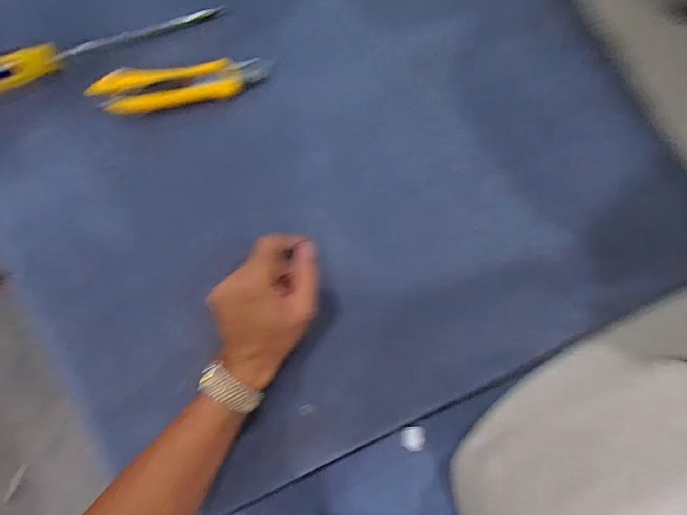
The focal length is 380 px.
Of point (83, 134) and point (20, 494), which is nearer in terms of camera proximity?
point (83, 134)

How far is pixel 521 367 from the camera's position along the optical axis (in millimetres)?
367

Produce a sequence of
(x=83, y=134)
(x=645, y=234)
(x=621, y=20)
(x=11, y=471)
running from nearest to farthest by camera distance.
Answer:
1. (x=621, y=20)
2. (x=645, y=234)
3. (x=83, y=134)
4. (x=11, y=471)

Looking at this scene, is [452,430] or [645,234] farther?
[452,430]

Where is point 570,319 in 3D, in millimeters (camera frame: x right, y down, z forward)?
(215, 59, 360)

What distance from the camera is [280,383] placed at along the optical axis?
368mm

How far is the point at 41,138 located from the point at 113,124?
3.09 inches

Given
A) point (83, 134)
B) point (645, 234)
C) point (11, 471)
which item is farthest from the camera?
point (11, 471)

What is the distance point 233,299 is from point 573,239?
0.315 m

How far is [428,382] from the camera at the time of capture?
0.377 m

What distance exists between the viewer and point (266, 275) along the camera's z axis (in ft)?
1.053

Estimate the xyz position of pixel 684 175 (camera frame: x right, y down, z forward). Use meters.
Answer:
(0.285, -0.069, 0.317)

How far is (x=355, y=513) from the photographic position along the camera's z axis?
16.04 inches

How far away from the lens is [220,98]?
36.9 cm

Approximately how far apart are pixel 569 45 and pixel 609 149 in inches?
3.81

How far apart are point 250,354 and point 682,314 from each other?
1.223ft

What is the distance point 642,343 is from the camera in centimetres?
33.3

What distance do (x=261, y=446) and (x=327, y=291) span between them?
0.559 ft

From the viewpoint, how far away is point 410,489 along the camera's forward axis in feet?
1.310

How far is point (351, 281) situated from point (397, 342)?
7.7cm

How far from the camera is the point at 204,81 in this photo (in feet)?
1.193

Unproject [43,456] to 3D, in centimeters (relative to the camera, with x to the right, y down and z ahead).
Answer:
(-112.4, 74.7, 142.4)
